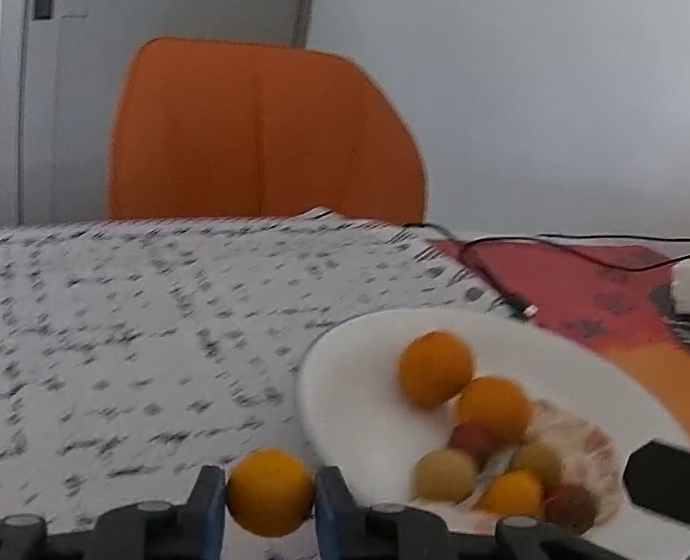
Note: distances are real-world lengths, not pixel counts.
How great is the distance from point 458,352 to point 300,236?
0.259 m

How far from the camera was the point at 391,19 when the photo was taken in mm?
1374

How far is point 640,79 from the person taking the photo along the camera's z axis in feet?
2.742

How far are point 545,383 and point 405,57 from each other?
3.844 ft

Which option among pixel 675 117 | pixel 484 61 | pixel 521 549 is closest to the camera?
pixel 521 549

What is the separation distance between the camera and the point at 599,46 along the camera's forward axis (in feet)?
2.932

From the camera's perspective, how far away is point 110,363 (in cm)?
29.1

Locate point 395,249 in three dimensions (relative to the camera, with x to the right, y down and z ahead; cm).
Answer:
(4.4, -2.7, 52.2)

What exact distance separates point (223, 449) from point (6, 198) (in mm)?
1511

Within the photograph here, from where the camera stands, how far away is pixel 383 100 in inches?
34.63

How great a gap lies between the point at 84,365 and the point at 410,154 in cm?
67.1

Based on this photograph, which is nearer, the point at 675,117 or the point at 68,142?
the point at 675,117

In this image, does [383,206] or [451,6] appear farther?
[451,6]

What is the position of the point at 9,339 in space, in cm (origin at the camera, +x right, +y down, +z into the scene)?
(-18.2, 3.0, 29.1)

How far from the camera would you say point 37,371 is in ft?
0.893

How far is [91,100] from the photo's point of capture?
1.479 meters

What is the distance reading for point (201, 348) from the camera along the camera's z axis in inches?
12.74

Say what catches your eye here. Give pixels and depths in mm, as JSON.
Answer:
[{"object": "small orange fruit", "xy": [272, 492], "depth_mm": 125}, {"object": "orange chair", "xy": [263, 130], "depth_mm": 813}, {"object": "white plate", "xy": [353, 381], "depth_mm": 285}]
